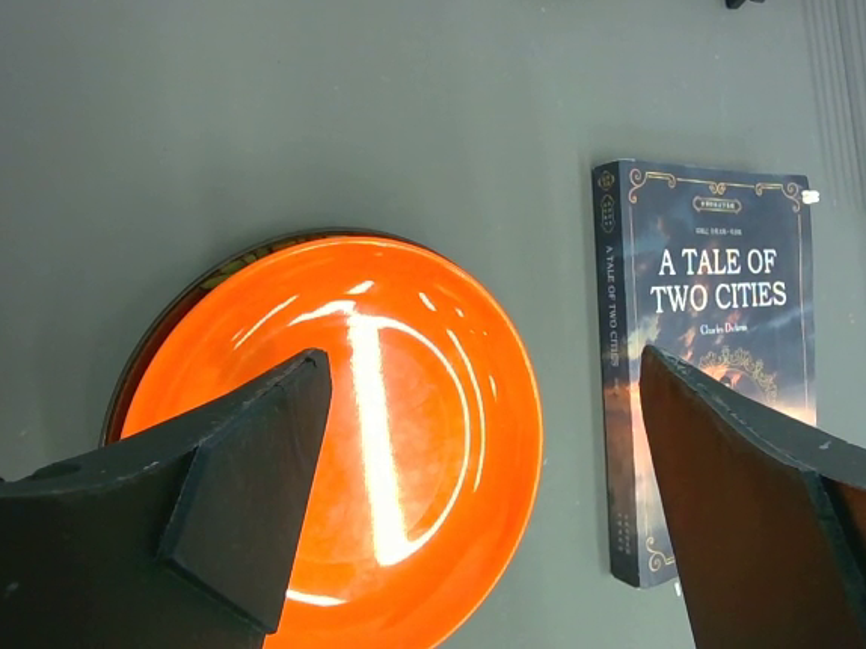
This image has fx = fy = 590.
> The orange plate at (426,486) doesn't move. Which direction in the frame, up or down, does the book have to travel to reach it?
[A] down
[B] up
[A]
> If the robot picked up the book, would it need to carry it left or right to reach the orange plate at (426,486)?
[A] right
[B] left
[B]
